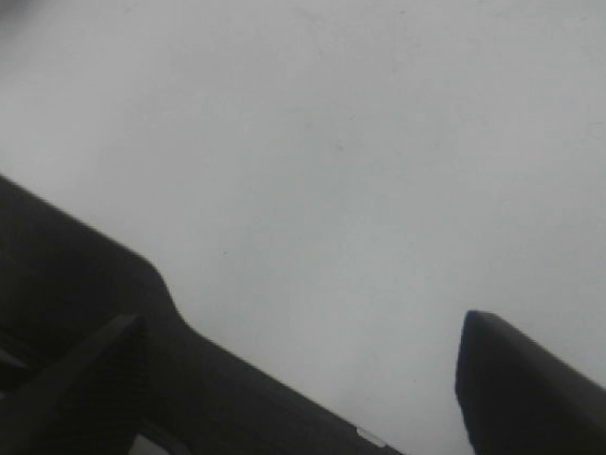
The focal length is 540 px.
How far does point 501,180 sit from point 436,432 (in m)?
0.18

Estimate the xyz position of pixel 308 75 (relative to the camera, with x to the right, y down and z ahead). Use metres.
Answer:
(0.005, -0.116, 0.409)

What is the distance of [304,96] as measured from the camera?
1.328 feet

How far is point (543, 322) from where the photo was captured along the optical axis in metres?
0.37

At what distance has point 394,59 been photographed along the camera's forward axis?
41.7 centimetres

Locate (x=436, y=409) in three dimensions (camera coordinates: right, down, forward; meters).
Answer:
(0.085, 0.115, 0.346)

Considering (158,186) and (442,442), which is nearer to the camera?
(442,442)

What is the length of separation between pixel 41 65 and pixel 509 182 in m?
0.36

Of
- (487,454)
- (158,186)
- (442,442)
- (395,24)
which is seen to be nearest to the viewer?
(487,454)

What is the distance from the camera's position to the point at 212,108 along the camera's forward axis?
398 mm

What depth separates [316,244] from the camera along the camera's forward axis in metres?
0.37

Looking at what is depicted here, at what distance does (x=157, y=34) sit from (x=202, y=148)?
0.10m

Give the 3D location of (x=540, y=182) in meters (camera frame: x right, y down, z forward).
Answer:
(0.175, -0.033, 0.396)

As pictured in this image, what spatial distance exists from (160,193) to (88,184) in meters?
0.05

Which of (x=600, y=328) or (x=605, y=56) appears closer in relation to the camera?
(x=600, y=328)

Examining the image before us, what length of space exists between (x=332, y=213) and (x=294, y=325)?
8.3 cm

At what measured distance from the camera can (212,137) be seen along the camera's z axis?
0.39 metres

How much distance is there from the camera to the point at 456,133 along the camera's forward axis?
40.3cm

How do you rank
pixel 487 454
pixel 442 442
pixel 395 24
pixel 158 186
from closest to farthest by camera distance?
pixel 487 454, pixel 442 442, pixel 158 186, pixel 395 24

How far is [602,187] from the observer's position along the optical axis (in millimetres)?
398

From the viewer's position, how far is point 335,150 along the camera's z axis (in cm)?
39.5

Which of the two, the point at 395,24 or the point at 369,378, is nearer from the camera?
the point at 369,378
